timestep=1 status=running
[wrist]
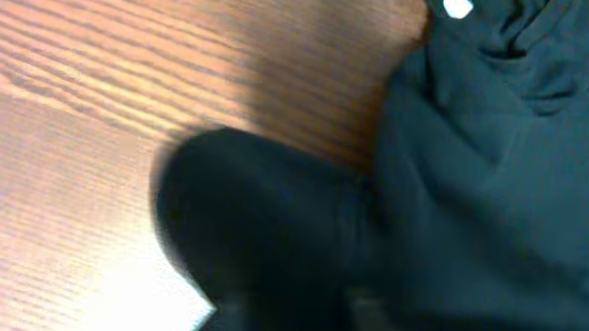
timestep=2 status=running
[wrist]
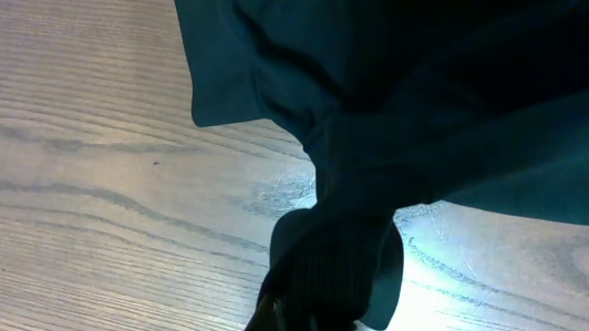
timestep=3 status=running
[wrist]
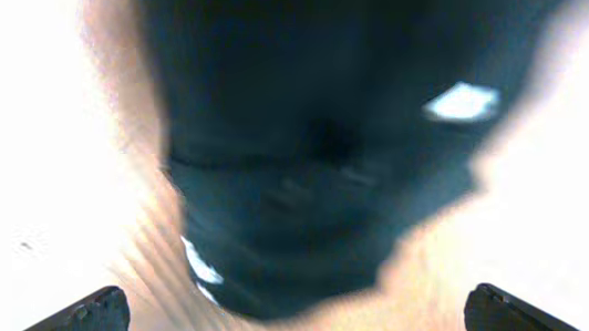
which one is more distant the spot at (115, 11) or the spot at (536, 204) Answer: spot at (536, 204)
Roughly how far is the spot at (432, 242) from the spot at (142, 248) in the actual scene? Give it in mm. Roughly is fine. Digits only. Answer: 245
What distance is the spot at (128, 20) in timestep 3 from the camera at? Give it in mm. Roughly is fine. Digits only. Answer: 140
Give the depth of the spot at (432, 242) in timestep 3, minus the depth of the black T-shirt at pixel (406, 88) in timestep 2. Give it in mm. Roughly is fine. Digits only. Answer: 87
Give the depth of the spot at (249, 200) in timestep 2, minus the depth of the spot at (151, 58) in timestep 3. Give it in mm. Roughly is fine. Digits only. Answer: 139
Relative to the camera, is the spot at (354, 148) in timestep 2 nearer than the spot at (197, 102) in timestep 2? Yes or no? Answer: yes
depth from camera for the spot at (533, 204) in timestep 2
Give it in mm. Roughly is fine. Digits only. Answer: 229
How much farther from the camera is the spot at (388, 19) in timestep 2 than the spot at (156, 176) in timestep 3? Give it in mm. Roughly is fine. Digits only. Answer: 60
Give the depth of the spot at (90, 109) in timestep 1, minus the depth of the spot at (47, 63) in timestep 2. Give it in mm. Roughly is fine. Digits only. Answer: -73
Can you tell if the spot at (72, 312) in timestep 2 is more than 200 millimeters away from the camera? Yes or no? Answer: yes
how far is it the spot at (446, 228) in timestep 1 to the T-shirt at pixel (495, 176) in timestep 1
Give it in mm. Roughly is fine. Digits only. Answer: 50
